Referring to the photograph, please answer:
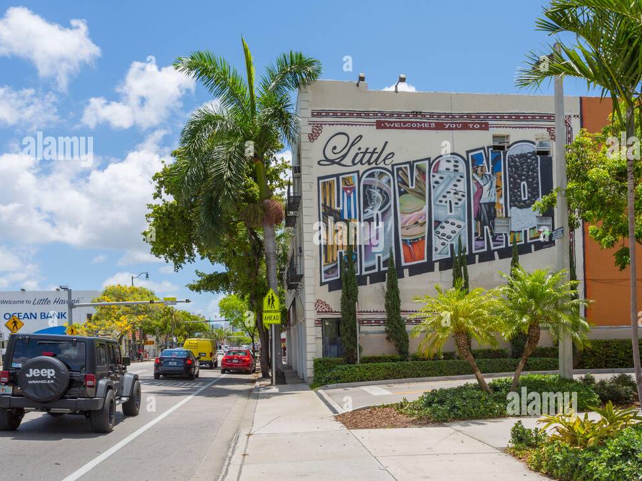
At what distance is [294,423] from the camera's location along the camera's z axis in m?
14.7

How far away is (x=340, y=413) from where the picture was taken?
15685 mm

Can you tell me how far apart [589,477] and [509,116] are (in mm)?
23055

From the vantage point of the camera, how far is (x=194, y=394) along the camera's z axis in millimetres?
24395

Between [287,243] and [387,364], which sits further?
[287,243]

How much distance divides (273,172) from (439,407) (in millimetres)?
19108

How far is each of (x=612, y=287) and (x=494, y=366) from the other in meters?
7.28

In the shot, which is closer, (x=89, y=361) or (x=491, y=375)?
(x=89, y=361)

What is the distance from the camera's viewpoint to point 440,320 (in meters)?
13.8

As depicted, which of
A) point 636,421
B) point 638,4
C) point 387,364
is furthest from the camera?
point 387,364

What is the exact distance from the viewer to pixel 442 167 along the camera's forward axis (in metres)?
27.8

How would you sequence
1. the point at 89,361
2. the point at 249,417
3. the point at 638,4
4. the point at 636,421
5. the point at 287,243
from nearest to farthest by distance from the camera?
the point at 638,4, the point at 636,421, the point at 89,361, the point at 249,417, the point at 287,243

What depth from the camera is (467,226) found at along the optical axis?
27.8 meters

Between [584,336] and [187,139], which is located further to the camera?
[187,139]

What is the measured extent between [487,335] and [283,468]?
6.37 metres

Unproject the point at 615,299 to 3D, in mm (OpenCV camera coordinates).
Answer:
(12767, 2550, 28660)

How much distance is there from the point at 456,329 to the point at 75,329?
28985mm

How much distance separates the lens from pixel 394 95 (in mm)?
27572

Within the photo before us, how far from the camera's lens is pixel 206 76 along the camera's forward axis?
2682cm

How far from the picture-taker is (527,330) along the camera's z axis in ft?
45.9

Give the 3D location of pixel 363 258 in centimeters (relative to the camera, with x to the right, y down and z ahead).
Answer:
(174, 72, 2716)

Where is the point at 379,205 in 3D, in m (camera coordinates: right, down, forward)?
(2.40, -1.41, 27.49)

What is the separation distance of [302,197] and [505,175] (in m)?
8.59
